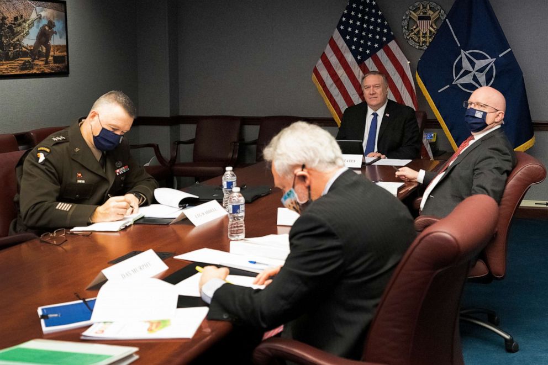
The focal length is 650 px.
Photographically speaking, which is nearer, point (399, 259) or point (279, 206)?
point (399, 259)

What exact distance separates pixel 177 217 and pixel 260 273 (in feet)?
3.07

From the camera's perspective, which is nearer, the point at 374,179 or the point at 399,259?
the point at 399,259

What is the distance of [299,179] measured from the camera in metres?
1.94

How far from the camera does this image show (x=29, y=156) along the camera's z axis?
3.21m

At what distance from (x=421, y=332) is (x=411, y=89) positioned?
201 inches

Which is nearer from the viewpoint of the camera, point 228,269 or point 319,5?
point 228,269

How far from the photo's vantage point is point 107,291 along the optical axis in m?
1.91

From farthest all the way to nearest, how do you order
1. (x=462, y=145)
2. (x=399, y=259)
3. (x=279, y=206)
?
(x=462, y=145) > (x=279, y=206) > (x=399, y=259)

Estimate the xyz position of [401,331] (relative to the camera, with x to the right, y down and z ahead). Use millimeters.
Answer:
(333, 387, 1692)

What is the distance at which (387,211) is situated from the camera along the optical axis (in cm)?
183

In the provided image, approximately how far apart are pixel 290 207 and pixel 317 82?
4.92m

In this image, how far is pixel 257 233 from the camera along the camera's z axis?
9.15ft

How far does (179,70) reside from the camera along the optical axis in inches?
301

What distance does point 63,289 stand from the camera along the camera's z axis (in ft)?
6.71

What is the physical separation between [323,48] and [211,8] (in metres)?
1.40

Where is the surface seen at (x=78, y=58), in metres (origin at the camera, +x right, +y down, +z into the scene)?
(-1.92, -1.22, 6.36)

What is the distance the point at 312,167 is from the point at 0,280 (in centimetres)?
110

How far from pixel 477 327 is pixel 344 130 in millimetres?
2268

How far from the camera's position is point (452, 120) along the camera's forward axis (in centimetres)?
631

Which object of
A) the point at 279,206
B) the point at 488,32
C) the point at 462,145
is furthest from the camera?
the point at 488,32

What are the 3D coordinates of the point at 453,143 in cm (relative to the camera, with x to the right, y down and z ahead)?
(175, -38, 634)

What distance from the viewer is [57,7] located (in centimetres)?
593
